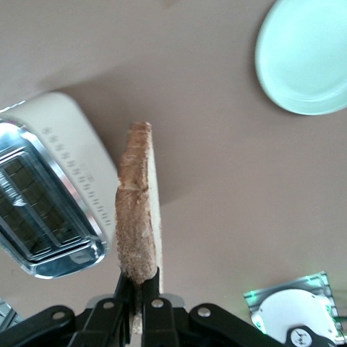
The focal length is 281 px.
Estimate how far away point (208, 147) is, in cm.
51.8
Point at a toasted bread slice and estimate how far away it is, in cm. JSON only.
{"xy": [138, 206], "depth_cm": 13.5}
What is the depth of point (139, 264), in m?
0.132
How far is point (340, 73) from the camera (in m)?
0.442
